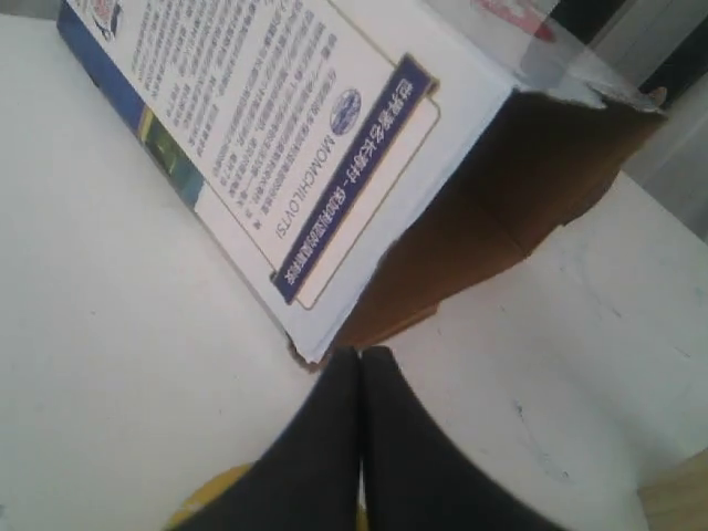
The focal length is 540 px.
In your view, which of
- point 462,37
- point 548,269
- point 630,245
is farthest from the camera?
point 630,245

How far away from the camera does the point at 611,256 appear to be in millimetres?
519

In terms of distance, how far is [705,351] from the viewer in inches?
18.15

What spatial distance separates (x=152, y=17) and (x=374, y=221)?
0.449ft

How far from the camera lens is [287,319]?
0.712ft

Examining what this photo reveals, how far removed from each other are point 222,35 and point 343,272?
101 millimetres

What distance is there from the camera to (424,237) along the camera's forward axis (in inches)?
13.58

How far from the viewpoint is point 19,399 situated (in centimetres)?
16.0

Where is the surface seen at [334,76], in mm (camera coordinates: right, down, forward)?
(-6, -53, 178)

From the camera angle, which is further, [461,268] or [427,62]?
[461,268]

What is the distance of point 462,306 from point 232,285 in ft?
0.473

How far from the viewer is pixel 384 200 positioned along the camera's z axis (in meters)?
0.173

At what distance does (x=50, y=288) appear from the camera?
0.190m

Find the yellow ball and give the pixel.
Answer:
[212,490]

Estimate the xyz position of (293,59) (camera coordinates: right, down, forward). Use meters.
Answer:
(-0.020, -0.062, 0.187)

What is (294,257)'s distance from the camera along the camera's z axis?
0.673 feet

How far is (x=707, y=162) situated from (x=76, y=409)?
139.3cm

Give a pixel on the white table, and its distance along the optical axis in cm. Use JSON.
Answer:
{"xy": [100, 331], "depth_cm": 18.8}

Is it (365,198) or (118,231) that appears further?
(118,231)
